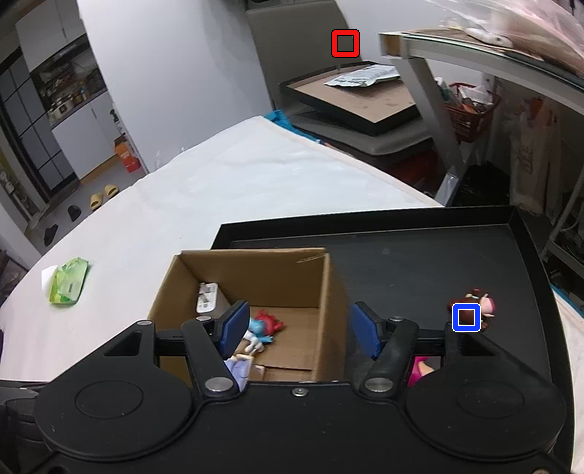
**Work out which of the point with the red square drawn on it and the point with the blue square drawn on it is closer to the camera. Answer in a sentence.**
The point with the blue square drawn on it, it seems.

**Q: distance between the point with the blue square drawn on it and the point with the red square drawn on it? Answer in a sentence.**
It's about 0.969 m.

